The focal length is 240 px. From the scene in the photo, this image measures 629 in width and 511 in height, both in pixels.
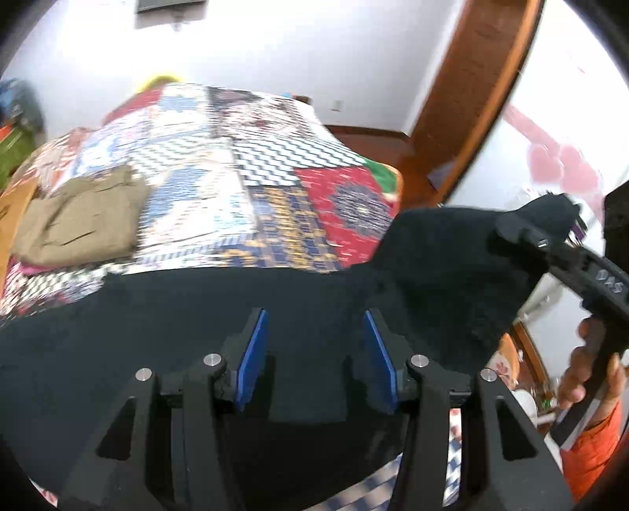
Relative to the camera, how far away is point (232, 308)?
183mm

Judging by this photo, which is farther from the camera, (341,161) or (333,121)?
(333,121)

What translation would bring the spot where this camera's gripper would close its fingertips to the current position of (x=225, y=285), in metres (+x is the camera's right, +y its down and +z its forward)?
(-0.076, -0.008, 0.063)

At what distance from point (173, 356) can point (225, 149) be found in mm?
343

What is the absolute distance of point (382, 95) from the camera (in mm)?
1670

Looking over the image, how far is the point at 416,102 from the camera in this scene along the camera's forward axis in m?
1.813

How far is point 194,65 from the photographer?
94.6 cm

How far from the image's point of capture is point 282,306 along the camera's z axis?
0.173 m

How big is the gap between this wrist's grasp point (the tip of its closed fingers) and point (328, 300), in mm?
51

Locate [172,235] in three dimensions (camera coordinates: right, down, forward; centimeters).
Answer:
(-18.1, -2.3, 26.9)

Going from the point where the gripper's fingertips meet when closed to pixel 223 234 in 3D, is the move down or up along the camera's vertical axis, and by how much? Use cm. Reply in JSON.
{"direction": "up", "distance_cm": 5.8}

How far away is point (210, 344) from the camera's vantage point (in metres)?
0.163

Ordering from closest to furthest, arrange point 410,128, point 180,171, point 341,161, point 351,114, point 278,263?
point 278,263, point 180,171, point 341,161, point 351,114, point 410,128

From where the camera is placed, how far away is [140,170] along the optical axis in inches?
13.96

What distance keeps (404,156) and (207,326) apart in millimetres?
2069

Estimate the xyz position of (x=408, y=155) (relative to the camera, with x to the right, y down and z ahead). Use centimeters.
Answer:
(81.3, -86.0, 188.8)

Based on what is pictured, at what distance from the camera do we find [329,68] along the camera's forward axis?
1.328 m

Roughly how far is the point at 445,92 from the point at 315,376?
7.524 feet

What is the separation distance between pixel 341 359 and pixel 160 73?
5.142 ft

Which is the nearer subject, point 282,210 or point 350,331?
point 350,331

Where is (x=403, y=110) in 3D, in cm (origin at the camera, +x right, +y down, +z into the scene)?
(83.1, -134.3, 187.8)

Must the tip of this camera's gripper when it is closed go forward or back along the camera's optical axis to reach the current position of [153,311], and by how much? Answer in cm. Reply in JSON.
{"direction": "forward", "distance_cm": 4.0}

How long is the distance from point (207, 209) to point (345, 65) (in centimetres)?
169.2

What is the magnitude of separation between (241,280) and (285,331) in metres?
0.058

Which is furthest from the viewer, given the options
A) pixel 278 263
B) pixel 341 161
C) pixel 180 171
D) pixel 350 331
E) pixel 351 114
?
pixel 351 114

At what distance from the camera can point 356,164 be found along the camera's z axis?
1.472ft
